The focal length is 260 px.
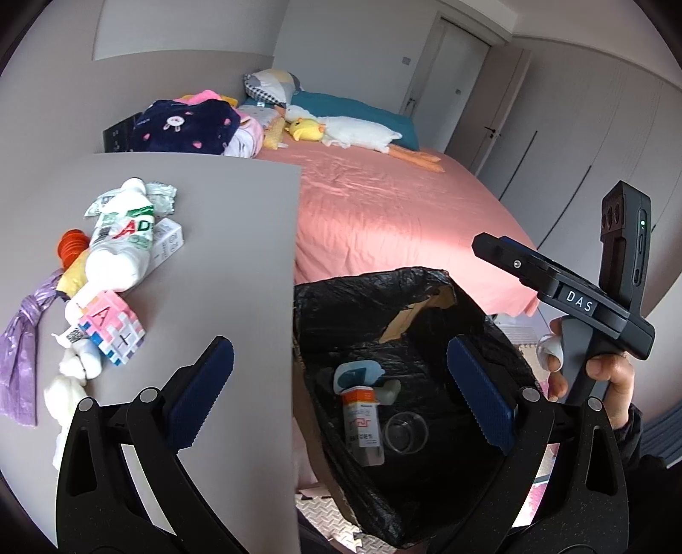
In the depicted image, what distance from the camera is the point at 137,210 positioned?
0.639 ft

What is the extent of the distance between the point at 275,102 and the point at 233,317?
5.852ft

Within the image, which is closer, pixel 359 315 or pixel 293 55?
pixel 359 315

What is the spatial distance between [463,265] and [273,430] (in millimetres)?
1072

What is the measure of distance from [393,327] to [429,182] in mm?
1127

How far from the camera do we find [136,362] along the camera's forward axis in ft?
0.485

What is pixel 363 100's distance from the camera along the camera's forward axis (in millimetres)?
2456

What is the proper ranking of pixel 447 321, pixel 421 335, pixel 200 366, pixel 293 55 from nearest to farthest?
pixel 200 366, pixel 447 321, pixel 421 335, pixel 293 55

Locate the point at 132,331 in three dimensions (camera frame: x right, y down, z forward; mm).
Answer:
(-156, 45, 145)

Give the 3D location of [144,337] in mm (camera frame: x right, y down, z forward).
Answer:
(-162, 54, 165)

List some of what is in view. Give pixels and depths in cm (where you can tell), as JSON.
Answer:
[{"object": "pink sheet", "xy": [384, 213], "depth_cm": 99.9}, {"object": "small white box", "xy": [169, 243], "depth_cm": 21.8}, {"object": "blue-white packet", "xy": [356, 373], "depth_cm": 46.8}, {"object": "purple bag", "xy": [21, 341]}, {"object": "pink puzzle cube", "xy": [115, 333]}, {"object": "orange-and-white box", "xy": [362, 422], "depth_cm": 39.6}]

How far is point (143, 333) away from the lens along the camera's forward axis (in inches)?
6.22

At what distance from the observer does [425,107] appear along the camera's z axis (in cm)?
338.9

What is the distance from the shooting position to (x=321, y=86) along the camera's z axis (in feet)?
7.488

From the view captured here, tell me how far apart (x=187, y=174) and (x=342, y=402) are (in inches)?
18.71

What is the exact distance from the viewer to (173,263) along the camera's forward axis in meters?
0.225

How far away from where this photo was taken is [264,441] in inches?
5.73

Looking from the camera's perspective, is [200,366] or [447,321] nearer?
[200,366]
